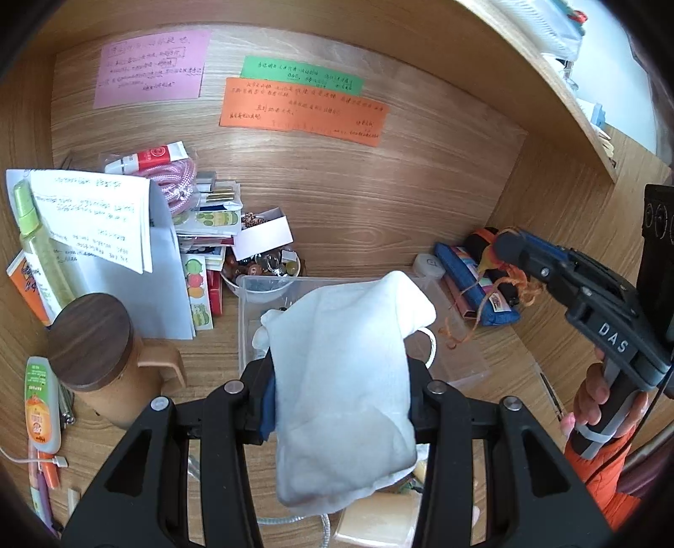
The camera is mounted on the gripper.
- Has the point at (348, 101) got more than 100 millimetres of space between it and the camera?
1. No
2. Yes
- 2
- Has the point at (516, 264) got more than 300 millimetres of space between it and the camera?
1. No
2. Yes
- 1
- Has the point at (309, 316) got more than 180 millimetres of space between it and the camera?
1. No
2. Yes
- 1
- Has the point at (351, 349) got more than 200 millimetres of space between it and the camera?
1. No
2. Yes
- 1
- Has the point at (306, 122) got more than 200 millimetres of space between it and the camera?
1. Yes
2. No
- 1
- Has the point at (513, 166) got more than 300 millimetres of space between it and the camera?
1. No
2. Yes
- 2
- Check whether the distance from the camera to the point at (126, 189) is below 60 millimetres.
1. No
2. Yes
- 1
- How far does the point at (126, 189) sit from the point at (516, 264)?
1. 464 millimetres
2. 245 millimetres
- 2
